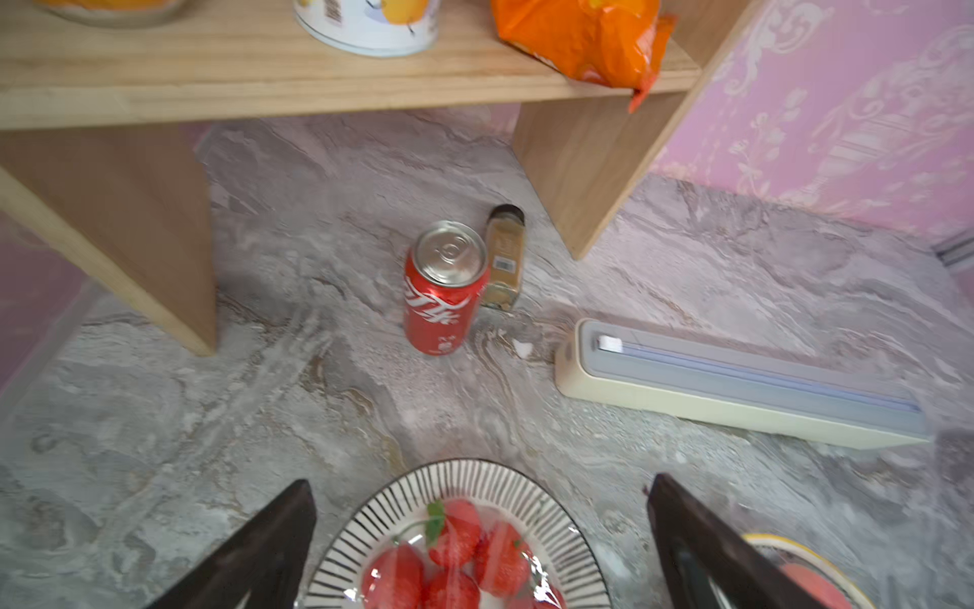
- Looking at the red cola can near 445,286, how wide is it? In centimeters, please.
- 5.7 centimeters
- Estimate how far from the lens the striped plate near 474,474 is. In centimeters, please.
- 25.2 centimeters
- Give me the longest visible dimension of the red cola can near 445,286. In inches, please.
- 4.5 inches
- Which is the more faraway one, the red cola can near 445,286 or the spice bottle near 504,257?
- the spice bottle
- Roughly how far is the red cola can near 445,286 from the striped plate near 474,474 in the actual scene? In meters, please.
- 0.132 meters
